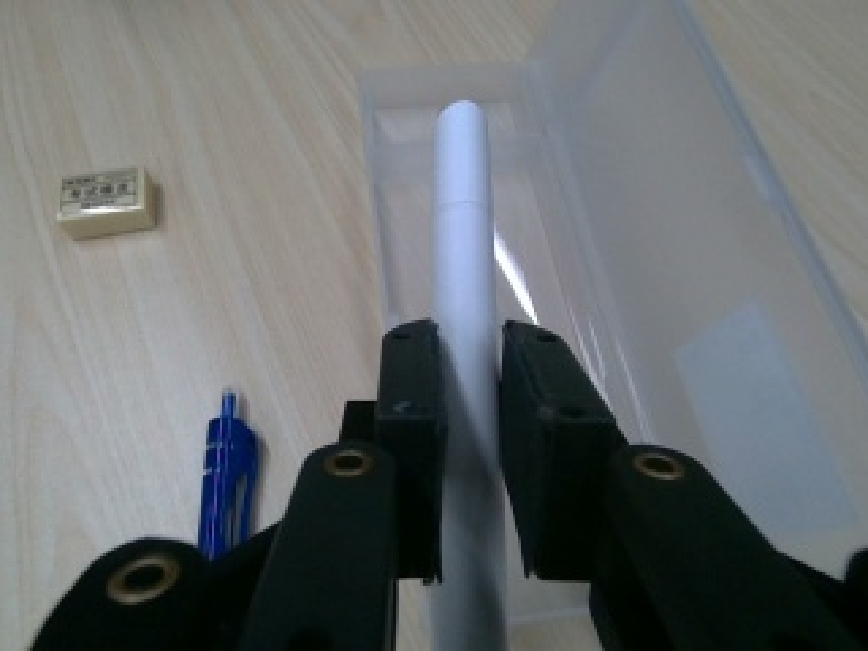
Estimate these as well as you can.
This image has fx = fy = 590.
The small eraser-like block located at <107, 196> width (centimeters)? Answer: approx. 3.3 centimeters
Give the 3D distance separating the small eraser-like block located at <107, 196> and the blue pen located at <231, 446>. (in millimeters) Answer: approx. 110 millimeters
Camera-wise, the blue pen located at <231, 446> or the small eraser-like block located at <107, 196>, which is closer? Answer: the blue pen
